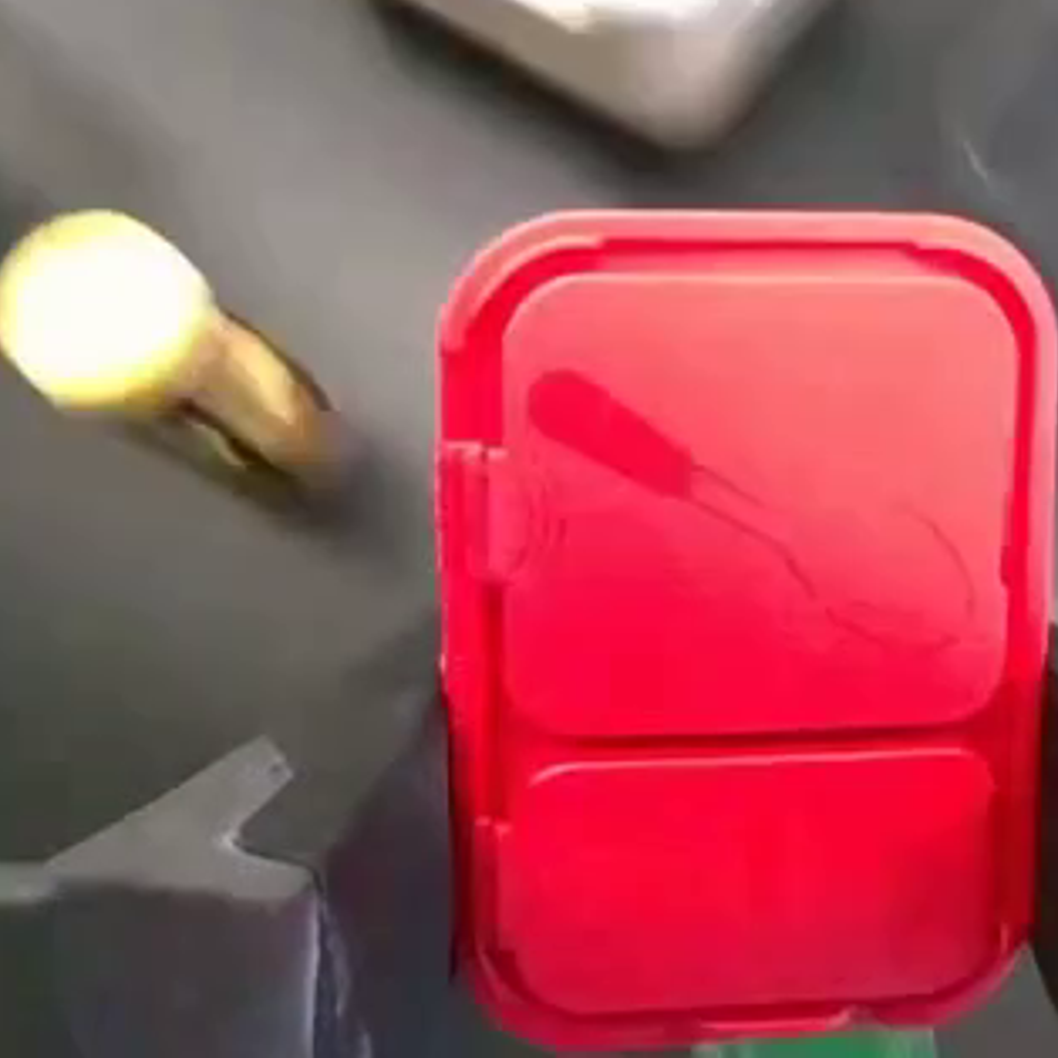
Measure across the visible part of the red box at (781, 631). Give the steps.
True size ≈ 4.9 cm
Opposite edges: (443, 631), (1049, 631)
Size in pixels = 1049 - 443 = 606 px
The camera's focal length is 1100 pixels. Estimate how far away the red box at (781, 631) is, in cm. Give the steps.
Distance from the camera = focal length * true size / size in pixels = 1100 * 4.9 / 606 = 8.9 cm
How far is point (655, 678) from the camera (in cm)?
8.5
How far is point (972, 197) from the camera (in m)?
0.382
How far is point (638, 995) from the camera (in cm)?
8.8
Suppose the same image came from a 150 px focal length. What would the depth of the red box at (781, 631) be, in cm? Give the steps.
Distance from the camera = focal length * true size / size in pixels = 150 * 4.9 / 606 = 1.2 cm
